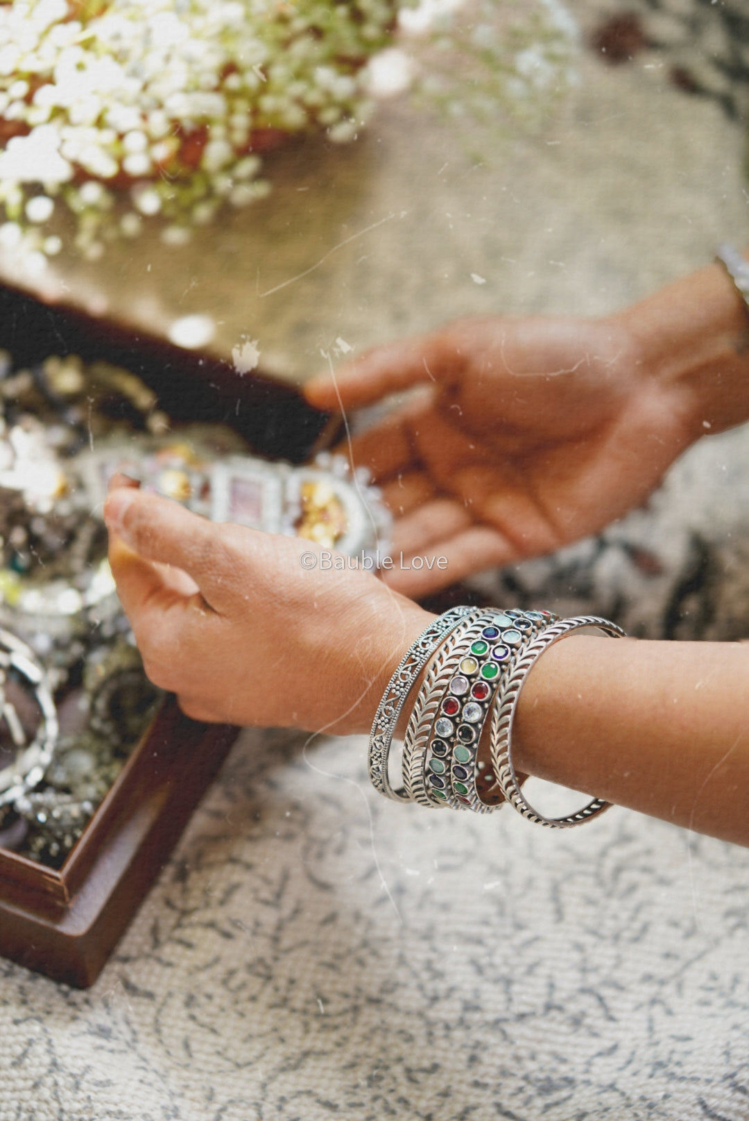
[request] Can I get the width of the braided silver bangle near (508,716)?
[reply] 7 centimetres
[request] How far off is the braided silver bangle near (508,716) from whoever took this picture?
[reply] 41 centimetres
